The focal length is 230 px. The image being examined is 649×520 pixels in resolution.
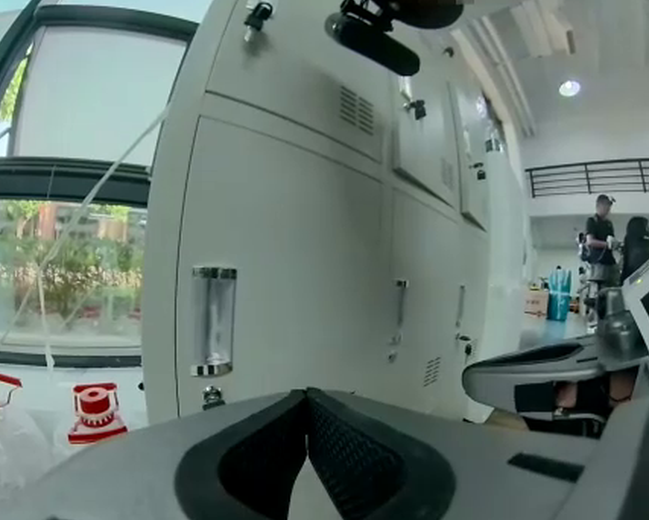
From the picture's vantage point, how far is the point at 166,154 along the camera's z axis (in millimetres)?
166

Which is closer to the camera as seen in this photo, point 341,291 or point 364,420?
point 364,420

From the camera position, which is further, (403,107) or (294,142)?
(403,107)

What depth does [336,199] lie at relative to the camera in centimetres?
28.6

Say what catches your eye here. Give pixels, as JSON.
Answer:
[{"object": "person", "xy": [599, 231]}, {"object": "window", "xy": [46, 237]}]

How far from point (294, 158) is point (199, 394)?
269 millimetres

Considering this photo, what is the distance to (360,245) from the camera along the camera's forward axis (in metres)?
0.313

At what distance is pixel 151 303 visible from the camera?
0.524ft

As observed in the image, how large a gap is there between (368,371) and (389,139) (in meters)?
0.374

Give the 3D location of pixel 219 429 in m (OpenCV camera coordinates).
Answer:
(-0.035, 0.058, 0.062)

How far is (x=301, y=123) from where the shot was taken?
0.834ft

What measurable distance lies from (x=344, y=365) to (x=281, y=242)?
0.189 m

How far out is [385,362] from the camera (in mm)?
356

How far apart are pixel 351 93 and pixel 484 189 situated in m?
0.584

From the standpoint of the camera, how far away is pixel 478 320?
0.652m

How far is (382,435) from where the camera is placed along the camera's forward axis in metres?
0.064

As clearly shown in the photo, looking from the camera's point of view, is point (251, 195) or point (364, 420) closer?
point (364, 420)

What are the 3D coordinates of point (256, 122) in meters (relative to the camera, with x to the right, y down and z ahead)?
(-0.069, -0.148, 0.219)
